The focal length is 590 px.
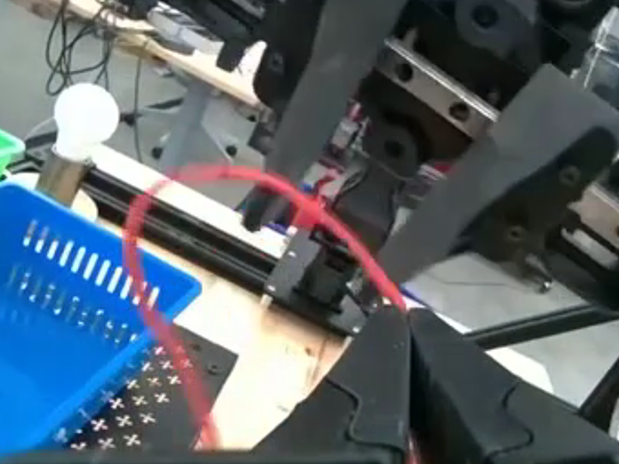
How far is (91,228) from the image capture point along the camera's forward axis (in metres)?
0.298

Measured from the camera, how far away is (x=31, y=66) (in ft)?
10.707

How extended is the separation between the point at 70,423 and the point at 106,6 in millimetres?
1965

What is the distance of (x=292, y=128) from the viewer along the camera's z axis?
13.4 centimetres

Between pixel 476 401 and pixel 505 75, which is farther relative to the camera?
pixel 505 75

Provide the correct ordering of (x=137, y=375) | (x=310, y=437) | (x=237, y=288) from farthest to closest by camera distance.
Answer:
(x=237, y=288) > (x=137, y=375) > (x=310, y=437)

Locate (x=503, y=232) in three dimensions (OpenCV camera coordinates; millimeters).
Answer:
(57, 0, 169)

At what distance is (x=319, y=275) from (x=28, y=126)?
2.389 meters

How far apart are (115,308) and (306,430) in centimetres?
25.8

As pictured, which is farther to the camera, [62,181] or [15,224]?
[62,181]

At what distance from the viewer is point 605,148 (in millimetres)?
143

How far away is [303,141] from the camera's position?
0.132 meters

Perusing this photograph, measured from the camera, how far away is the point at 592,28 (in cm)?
16.4

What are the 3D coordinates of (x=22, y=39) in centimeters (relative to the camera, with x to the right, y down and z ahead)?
(-166.0, -112.2, 354.5)

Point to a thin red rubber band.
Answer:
(188, 191)

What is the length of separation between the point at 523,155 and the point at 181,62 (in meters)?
1.799

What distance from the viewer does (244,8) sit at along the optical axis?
0.190 m

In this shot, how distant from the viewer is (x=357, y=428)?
62mm
